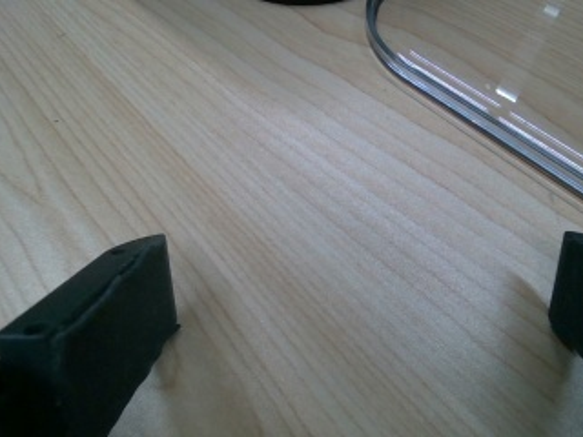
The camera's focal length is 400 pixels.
Need to know the nearer one: the point at (520, 33) or the point at (576, 199). Format: JSON Answer: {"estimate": "point at (576, 199)"}
Need to know the nearer one: the point at (563, 188) or the point at (310, 79). Format: JSON Answer: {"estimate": "point at (563, 188)"}
I want to know how far the point at (206, 206) is from the camera. In centimetres, please. Roughly is fine. Format: JSON Answer: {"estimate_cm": 11}
